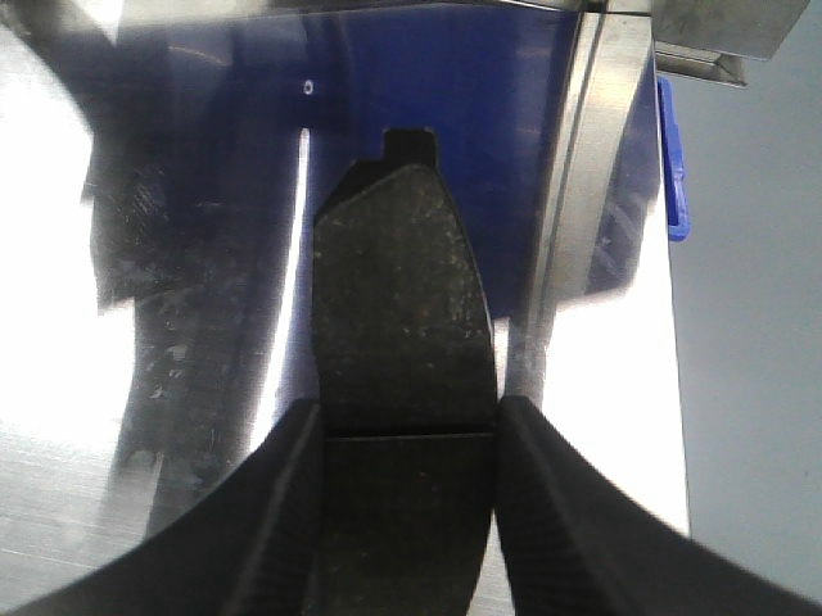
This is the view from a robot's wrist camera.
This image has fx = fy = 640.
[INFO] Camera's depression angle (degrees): 58 deg
